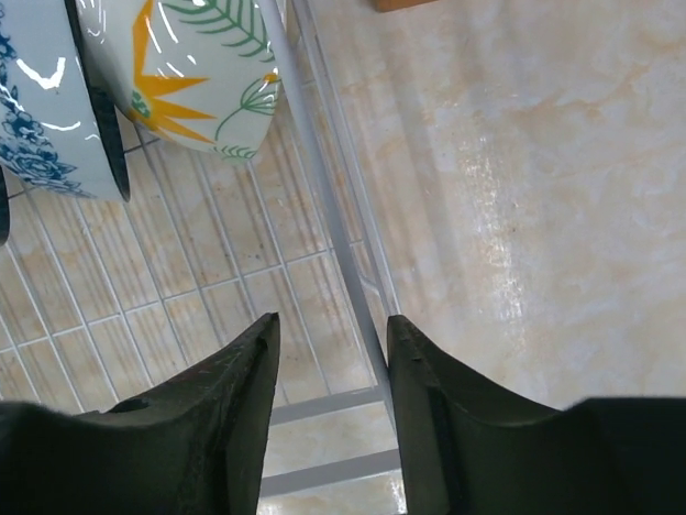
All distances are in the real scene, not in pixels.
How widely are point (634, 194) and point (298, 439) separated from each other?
27.4 cm

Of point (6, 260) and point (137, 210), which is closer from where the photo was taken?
point (137, 210)

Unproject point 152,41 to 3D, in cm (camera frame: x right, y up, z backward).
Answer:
(-5.9, 6.7, -13.3)

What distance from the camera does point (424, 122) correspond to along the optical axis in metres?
0.26

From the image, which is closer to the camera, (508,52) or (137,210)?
(508,52)

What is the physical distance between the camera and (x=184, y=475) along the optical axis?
0.194 feet

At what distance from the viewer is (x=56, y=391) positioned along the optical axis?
0.33m

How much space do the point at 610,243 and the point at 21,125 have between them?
29.5cm

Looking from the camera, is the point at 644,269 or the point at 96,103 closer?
the point at 96,103

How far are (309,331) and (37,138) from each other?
19.3cm

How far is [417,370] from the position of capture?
9.6cm

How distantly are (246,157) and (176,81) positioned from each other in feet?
0.14

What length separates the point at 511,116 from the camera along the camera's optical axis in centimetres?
24.9

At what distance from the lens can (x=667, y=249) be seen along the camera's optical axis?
25.6 centimetres

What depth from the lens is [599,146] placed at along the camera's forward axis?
248mm

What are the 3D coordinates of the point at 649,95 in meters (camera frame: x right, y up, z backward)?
(0.172, 0.091, -0.239)

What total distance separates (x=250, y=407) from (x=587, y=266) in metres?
0.24

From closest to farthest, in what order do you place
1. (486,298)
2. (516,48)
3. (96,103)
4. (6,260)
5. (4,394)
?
(96,103)
(516,48)
(486,298)
(6,260)
(4,394)

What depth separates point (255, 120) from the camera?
0.15 meters

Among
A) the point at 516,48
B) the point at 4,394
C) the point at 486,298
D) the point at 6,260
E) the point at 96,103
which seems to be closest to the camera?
the point at 96,103

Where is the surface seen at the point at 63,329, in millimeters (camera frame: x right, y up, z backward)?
(-207, -53, -316)

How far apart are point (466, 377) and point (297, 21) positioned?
23.5cm

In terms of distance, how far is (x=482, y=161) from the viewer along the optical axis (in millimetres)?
257
